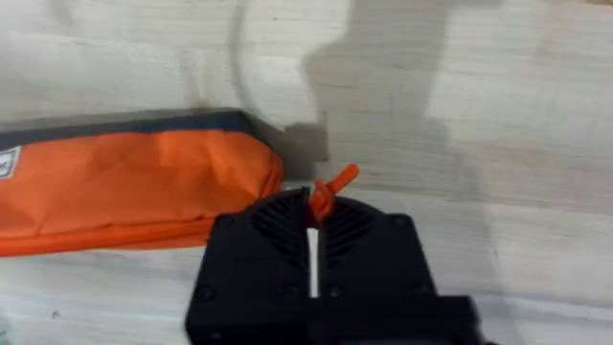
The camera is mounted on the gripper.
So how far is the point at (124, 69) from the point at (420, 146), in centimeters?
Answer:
21.0 centimeters.
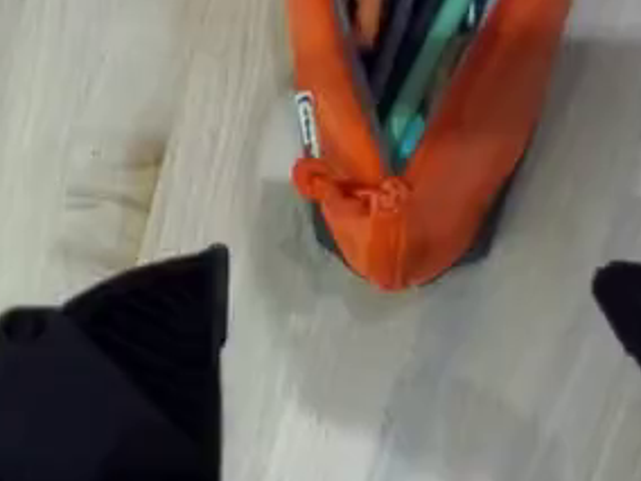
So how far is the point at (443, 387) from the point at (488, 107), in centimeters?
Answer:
14.4 centimeters.
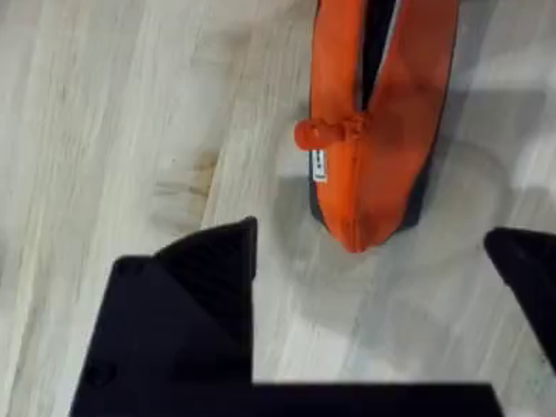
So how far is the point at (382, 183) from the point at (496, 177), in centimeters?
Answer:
10.2 centimeters.
